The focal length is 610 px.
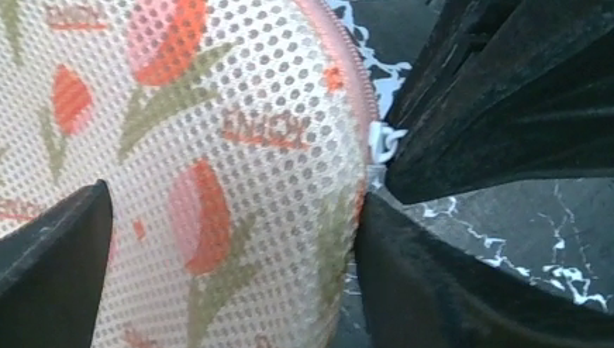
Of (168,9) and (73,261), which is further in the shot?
(168,9)

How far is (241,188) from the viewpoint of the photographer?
5.32 inches

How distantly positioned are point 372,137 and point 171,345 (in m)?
0.073

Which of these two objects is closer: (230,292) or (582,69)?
(582,69)

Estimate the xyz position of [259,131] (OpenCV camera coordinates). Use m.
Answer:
(-0.011, -0.009, 0.133)

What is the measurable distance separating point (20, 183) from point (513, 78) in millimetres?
142

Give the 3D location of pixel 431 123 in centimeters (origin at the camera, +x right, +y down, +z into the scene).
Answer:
(2.5, -1.0, 12.5)

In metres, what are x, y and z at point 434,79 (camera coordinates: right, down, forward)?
(0.026, -0.019, 0.127)

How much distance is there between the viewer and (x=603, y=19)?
3.35 inches

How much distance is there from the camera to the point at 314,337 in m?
0.134

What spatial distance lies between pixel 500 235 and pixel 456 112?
0.155 metres

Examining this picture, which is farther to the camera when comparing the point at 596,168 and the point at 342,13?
the point at 342,13

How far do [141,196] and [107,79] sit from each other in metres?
0.031

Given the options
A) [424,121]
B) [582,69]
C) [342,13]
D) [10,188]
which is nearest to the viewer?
[582,69]

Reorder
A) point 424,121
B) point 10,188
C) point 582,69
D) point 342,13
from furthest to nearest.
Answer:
point 342,13
point 10,188
point 424,121
point 582,69

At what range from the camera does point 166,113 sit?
143mm

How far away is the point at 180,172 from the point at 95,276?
0.031m

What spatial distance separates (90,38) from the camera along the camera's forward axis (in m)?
0.150

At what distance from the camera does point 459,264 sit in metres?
0.100

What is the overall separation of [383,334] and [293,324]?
22 mm

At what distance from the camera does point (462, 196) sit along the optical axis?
0.257 meters

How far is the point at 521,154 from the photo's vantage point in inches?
5.12

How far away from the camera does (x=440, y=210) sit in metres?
0.257
